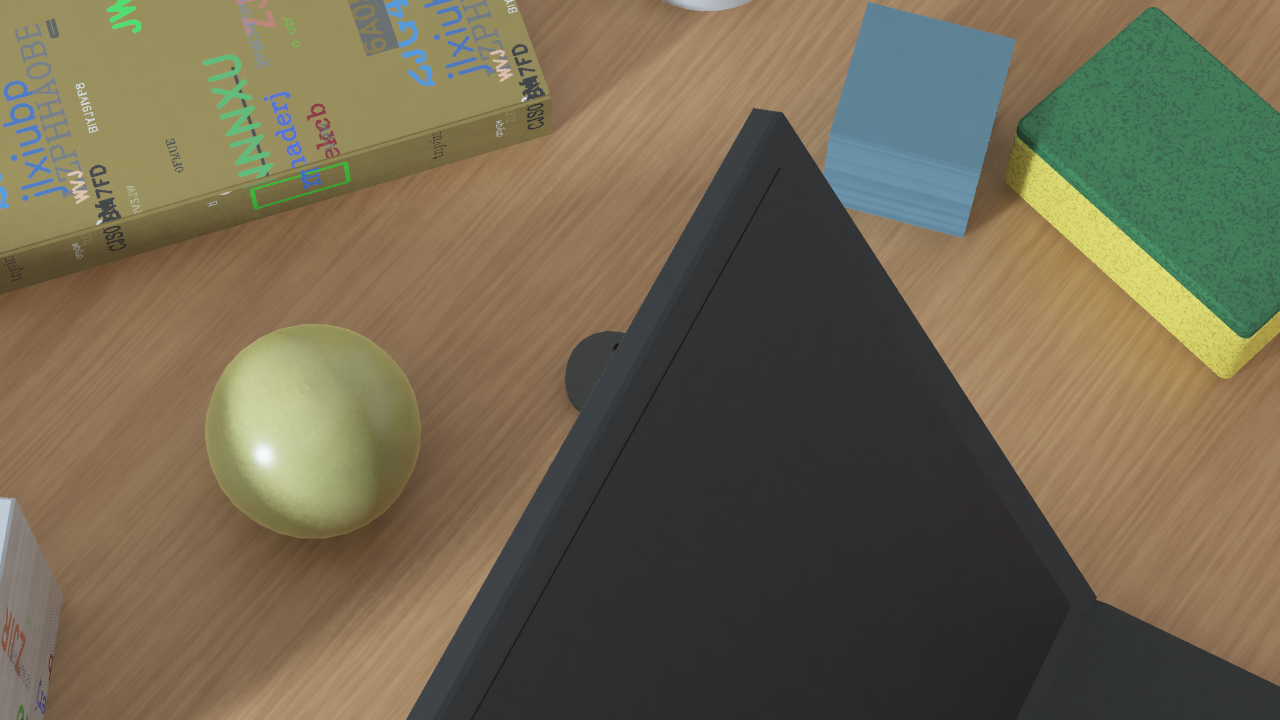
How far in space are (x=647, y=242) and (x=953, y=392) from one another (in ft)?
0.496

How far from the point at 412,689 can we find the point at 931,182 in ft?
0.650

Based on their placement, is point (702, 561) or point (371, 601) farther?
point (371, 601)

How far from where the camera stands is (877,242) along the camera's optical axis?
853mm

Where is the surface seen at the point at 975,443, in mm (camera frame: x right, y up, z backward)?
(82, -20, -738)

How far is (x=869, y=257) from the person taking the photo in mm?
688

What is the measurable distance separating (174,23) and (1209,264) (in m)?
0.296

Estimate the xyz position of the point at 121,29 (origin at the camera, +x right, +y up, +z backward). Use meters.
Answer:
(-0.146, 0.093, -0.851)

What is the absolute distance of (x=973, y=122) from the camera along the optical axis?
821 mm

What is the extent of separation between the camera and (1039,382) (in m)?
0.837

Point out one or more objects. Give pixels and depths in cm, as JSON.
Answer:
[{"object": "sponge", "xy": [1165, 185], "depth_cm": 82.3}]

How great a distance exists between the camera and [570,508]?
0.618 metres

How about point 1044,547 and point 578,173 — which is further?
point 578,173

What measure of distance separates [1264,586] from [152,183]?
0.323m

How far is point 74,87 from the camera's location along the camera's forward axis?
84.3 cm

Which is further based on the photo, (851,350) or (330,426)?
(330,426)

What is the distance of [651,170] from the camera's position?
0.861 m

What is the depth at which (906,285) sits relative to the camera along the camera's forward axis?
2.782ft
